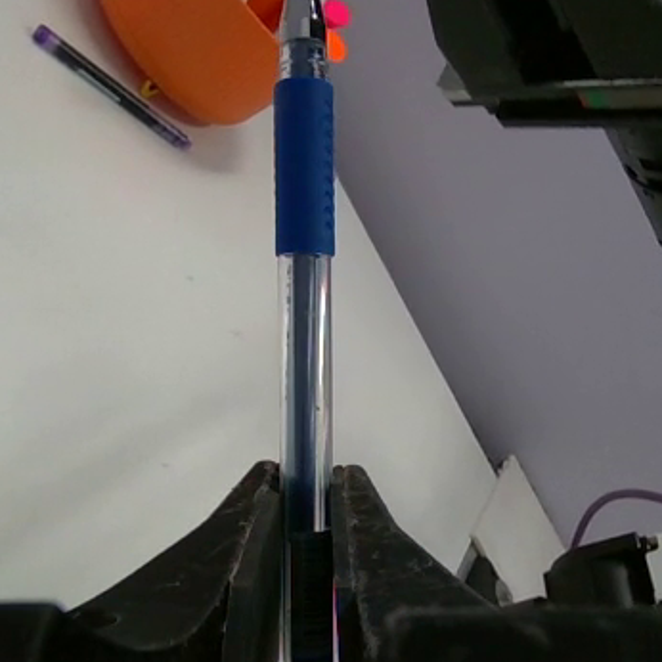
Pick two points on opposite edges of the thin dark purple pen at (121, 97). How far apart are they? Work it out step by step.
Actual size ~ 11.4 cm
Endpoints: (34, 29), (187, 148)
Apparent size = sqrt((187 - 34)**2 + (148 - 29)**2) = 194 px
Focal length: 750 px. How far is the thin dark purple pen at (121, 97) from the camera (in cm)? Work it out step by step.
Distance = focal length * actual size / apparent size = 750 * 11.4 / 194 = 44.1 cm
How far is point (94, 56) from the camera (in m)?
0.450
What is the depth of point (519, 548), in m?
0.700
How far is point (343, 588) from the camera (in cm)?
8.4
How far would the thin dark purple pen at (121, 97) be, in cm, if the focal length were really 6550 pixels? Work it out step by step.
Distance = focal length * actual size / apparent size = 6550 * 11.4 / 194 = 384.9 cm
